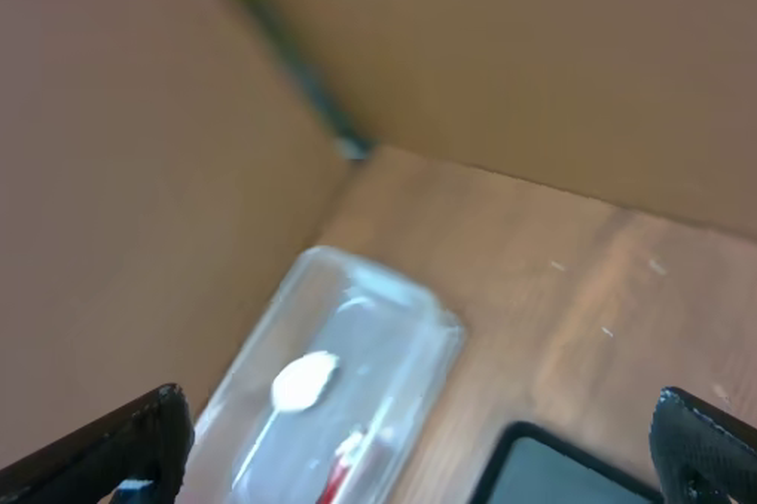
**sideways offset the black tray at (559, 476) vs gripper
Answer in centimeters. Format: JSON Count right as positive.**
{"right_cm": 13.5}

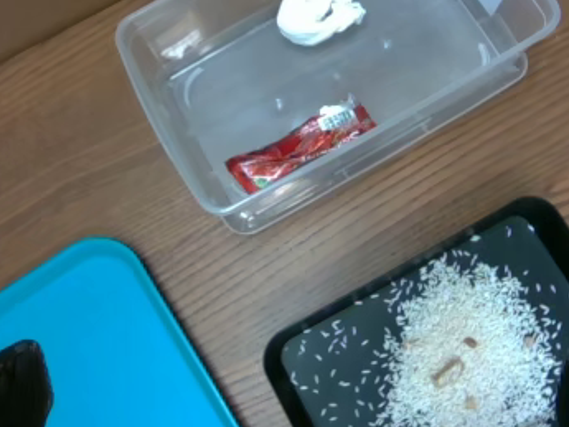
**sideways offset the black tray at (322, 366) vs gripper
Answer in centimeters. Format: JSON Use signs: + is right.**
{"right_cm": 1.7}

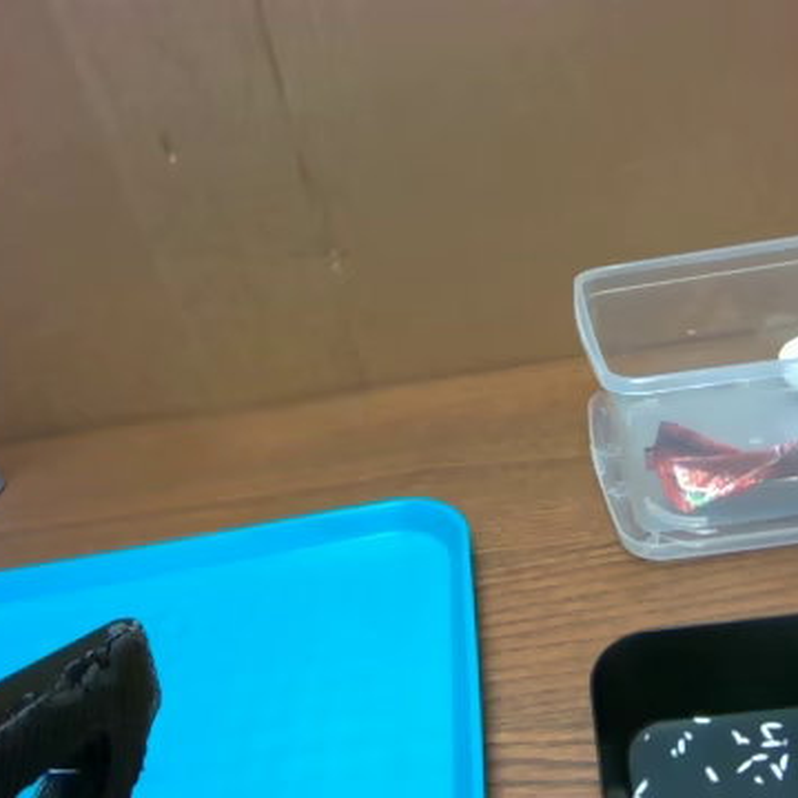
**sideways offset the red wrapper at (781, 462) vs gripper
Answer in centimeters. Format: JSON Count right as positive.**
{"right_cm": 14.1}

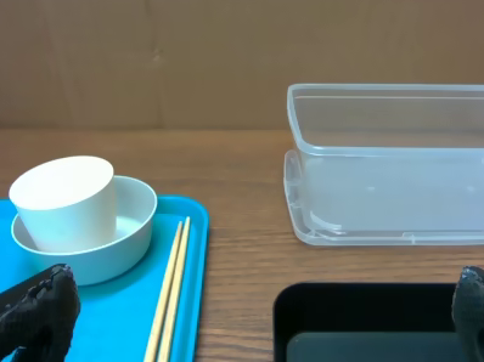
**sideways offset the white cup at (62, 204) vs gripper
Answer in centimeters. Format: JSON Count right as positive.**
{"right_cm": -15.3}

